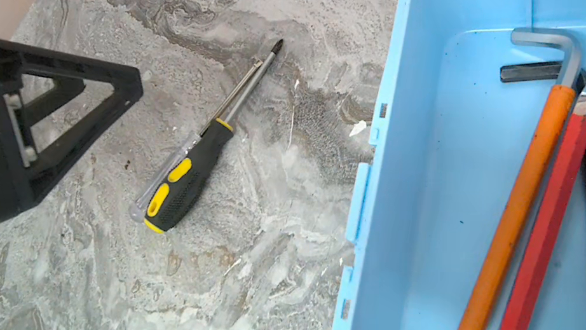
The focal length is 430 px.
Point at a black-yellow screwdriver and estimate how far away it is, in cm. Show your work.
Position in the image: (182, 185)
Endpoints: (153, 229), (279, 39)
Apparent span = sqrt((279 - 153)^2 + (229 - 39)^2) = 228 px
True span: about 15.7 cm
Distance = focal length * true span / apparent span = 430 * 15.7 / 228 = 29.6 cm
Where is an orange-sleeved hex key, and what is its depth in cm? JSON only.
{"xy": [487, 286], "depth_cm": 20.2}
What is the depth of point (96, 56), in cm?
42.8
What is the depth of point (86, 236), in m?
0.342
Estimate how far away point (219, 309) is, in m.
0.270
